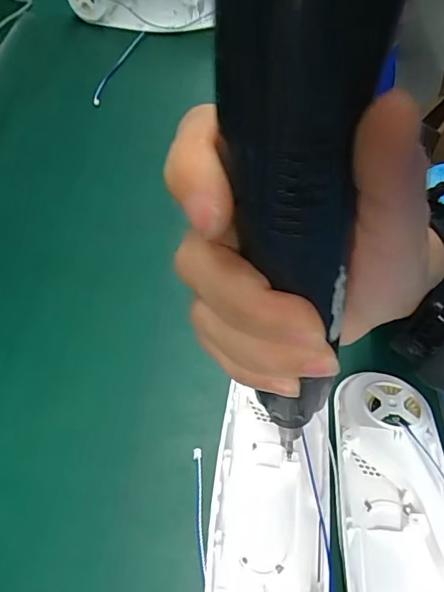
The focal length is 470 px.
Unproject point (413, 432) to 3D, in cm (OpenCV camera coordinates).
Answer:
(9.5, 6.7, 22.6)

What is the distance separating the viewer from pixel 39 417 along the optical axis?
28.1cm

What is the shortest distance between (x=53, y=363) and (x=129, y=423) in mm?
65

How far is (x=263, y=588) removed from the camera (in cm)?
19.7

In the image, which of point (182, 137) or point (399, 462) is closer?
point (182, 137)

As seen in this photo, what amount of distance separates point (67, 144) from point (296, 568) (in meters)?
0.368

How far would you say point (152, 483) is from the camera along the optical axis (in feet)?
0.844

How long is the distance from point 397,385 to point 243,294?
6.22 inches

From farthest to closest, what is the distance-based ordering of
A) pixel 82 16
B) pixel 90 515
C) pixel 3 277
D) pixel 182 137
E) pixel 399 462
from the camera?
pixel 82 16, pixel 3 277, pixel 90 515, pixel 399 462, pixel 182 137

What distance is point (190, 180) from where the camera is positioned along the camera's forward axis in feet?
0.370

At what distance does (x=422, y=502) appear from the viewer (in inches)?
8.21

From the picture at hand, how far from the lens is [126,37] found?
491mm

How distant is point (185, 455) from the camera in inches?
10.30

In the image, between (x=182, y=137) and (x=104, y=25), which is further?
(x=104, y=25)

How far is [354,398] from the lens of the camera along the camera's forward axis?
241mm

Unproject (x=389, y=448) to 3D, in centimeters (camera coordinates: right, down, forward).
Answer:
(8.1, 7.4, 22.3)

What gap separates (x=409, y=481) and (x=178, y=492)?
0.118 m

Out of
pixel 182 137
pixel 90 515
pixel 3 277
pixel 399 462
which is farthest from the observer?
pixel 3 277

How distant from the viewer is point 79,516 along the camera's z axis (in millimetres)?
252

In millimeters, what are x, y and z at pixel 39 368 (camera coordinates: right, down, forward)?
(-112, 44, 297)

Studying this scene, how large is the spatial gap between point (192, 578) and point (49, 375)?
0.463 feet

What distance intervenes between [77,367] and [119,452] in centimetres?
6.1
